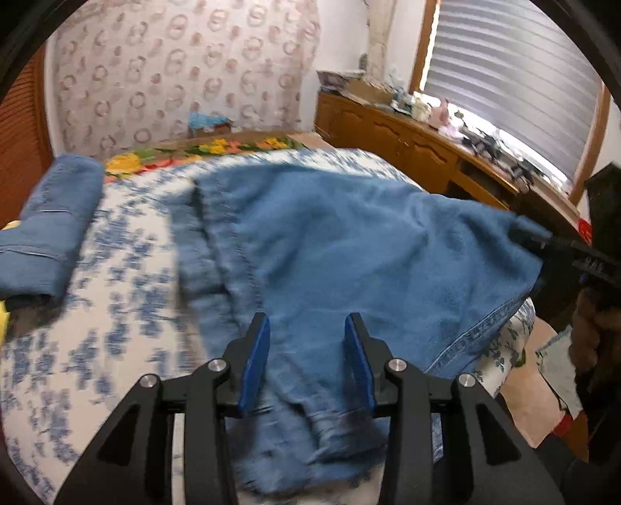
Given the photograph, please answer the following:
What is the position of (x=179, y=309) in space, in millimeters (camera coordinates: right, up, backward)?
(-106, -43, -173)

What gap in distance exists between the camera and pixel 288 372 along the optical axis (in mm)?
117

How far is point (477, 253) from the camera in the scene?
18.4 cm

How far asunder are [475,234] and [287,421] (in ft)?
0.74

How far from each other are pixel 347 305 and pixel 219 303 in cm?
8.1

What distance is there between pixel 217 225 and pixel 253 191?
46 mm

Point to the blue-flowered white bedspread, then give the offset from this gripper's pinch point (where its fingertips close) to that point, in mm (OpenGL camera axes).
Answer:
(116,310), offset (-169, -12, -26)

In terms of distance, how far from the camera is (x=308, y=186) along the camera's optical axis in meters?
0.20

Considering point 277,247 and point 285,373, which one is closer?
point 285,373

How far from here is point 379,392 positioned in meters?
0.07

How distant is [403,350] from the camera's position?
0.14m

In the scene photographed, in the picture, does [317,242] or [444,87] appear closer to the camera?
[317,242]

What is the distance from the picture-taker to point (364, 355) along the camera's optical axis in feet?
0.28

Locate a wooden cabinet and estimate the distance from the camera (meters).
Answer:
(407, 143), 1.279 meters

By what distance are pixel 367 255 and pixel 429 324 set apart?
7.0cm

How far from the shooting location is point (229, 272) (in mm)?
141

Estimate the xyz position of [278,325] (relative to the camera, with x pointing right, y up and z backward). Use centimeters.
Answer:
(-1.7, -3.9, -13.4)

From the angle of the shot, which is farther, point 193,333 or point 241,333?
point 193,333

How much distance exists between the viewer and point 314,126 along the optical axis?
6.994 feet
